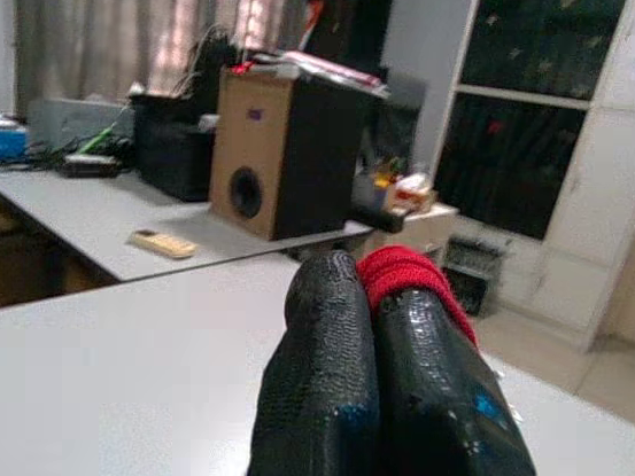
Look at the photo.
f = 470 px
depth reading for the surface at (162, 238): 84.6 centimetres
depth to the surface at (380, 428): 6.3 centimetres
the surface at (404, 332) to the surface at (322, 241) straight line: 96.2 centimetres
